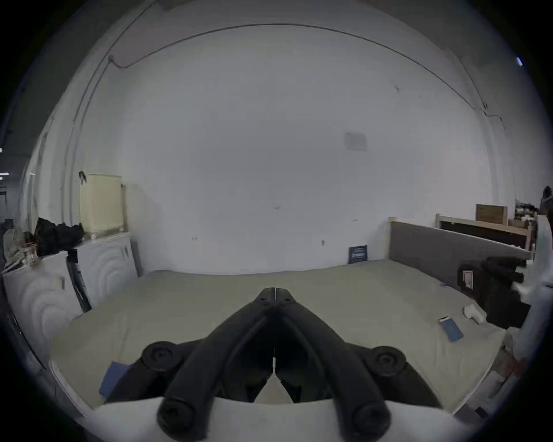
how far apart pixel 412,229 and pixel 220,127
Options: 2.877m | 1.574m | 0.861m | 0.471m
1.574m
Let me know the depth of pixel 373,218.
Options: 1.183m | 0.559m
1.183m
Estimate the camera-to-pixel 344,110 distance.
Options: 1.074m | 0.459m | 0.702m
1.074m
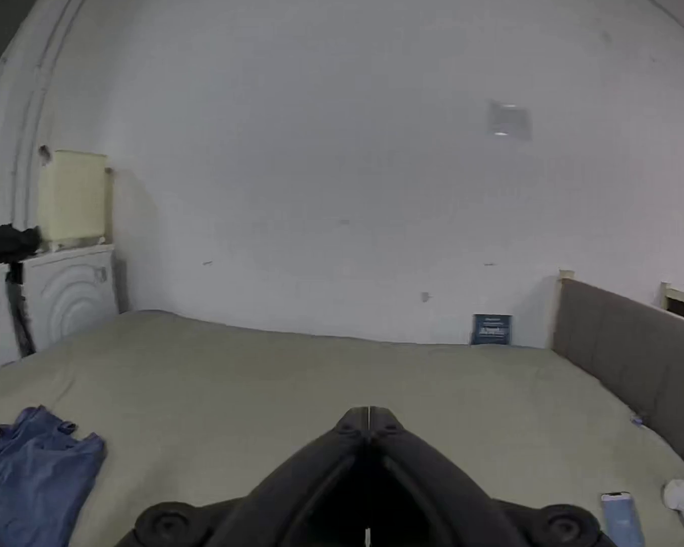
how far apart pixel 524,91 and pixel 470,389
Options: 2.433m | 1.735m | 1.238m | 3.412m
1.238m
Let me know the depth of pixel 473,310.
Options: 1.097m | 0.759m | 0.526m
1.097m
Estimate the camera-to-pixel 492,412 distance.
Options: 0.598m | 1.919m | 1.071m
0.598m
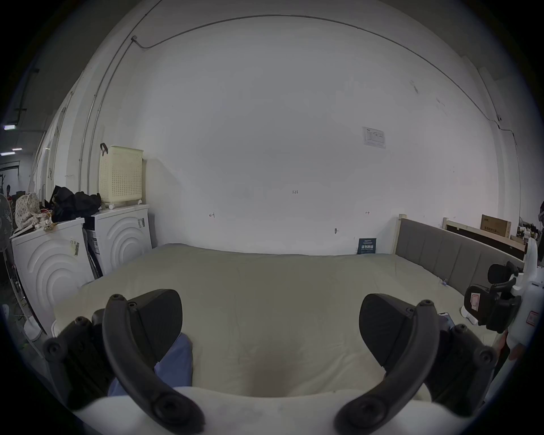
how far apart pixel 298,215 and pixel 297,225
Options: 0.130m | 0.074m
0.074m
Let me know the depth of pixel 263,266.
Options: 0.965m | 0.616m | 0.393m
0.965m
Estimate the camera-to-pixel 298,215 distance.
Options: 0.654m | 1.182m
1.182m
